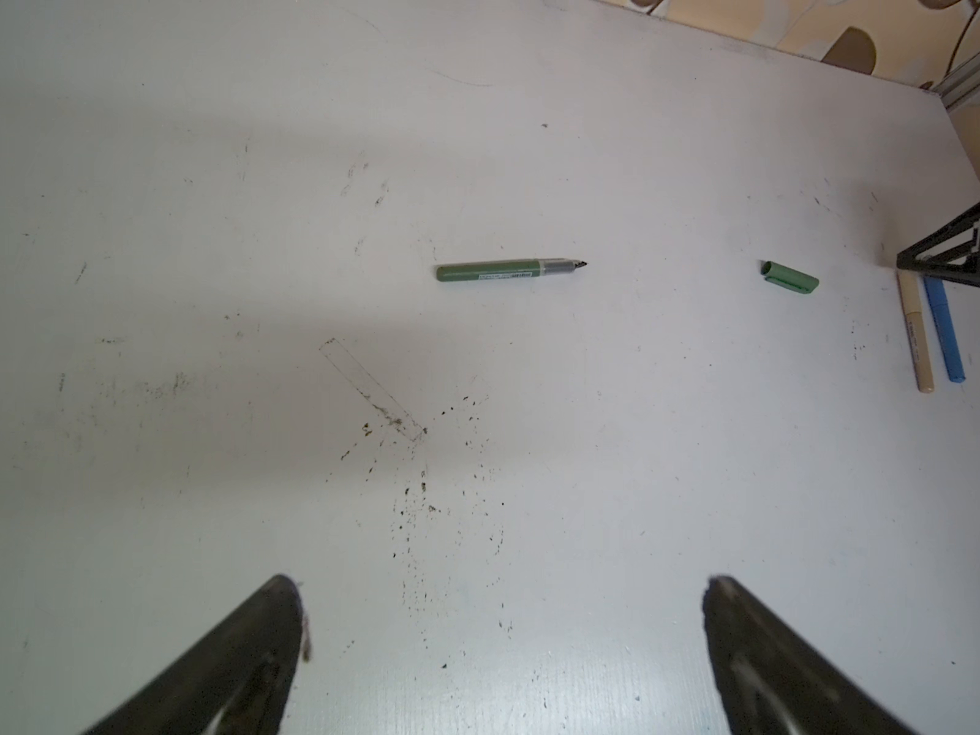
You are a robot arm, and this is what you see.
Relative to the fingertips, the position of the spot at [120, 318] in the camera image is higher.
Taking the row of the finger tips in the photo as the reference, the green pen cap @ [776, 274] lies above it.
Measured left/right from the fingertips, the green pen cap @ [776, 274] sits 26.2 cm to the right.
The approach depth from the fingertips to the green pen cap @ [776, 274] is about 31.8 cm.
